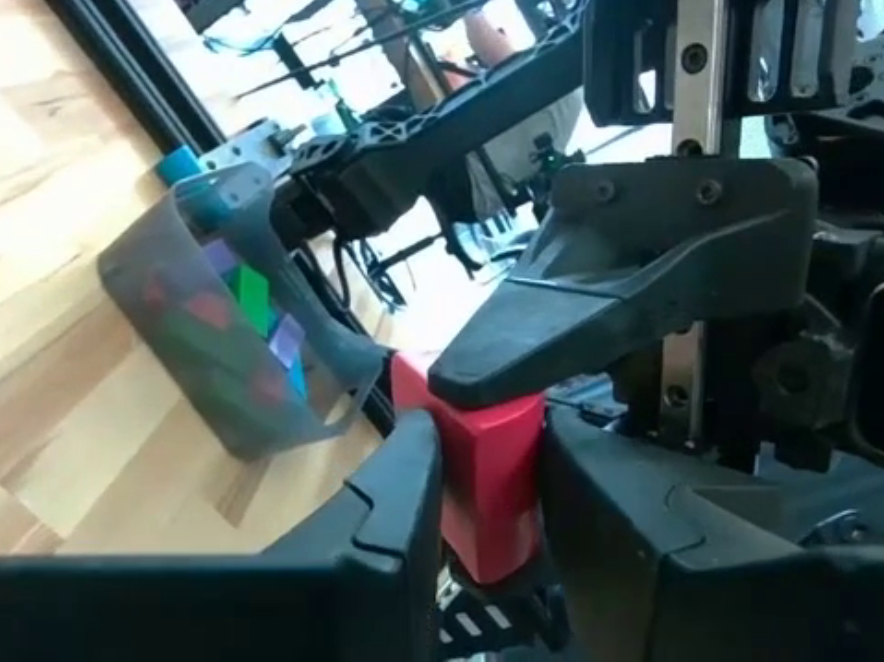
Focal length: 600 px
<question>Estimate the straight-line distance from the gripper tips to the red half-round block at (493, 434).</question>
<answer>approximately 1.8 cm</answer>
